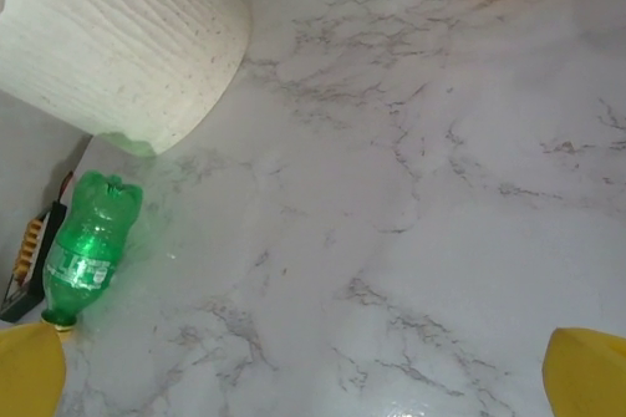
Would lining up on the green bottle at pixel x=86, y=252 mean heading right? no
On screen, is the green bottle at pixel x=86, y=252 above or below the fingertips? above
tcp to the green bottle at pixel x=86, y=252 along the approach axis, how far 0.289 m
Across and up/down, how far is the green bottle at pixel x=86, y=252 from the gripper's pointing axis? left 0.194 m / down 0.180 m
